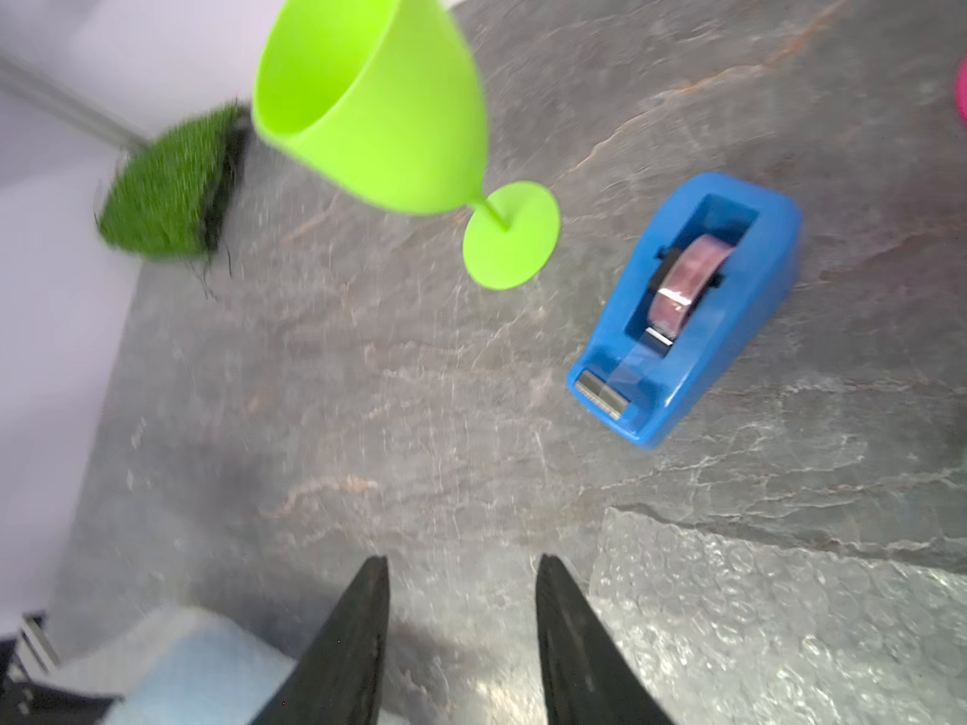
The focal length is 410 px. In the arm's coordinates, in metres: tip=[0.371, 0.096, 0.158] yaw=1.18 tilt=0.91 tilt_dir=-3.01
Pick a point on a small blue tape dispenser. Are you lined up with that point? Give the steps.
Small blue tape dispenser: at (711, 273)
Where the gripper would land, going straight down: (606, 530)
Offset right in the image: about 0.061 m
Offset up in the image: about 0.099 m
Image right, in the arm's axes = (cos(yaw), sin(yaw)) = (cos(1.18), sin(1.18)) = (0.381, 0.925)
Image up, in the arm's axes = (-sin(yaw), cos(yaw)) = (-0.925, 0.381)
Move = offset right * image right + offset up * image up = 0.061 * (0.381, 0.925) + 0.099 * (-0.925, 0.381) = (-0.068, 0.094) m
Goal = tip + move = (0.371, 0.096) + (-0.068, 0.094) = (0.303, 0.190) m
Length of the move = sqrt((-0.068)^2 + 0.094^2) = 0.116 m
Lined up (within 0.02 m)? 0.116 >= 0.02, so no
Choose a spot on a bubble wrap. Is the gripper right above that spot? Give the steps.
Bubble wrap: at (755, 632)
Where the gripper would land, going straight down: (606, 530)
Offset right in the image: about 0.058 m
Offset up in the image: about -0.035 m
Image right, in the arm's axes = (cos(yaw), sin(yaw)) = (cos(1.18), sin(1.18)) = (0.381, 0.925)
Image up, in the arm's axes = (-sin(yaw), cos(yaw)) = (-0.925, 0.381)
Move = offset right * image right + offset up * image up = 0.058 * (0.381, 0.925) + (-0.035) * (-0.925, 0.381) = (0.054, 0.040) m
Goal = tip + move = (0.371, 0.096) + (0.054, 0.040) = (0.425, 0.136) m
Length of the move = sqrt(0.054^2 + 0.040^2) = 0.067 m
Lined up (within 0.02 m)? 0.067 >= 0.02, so no
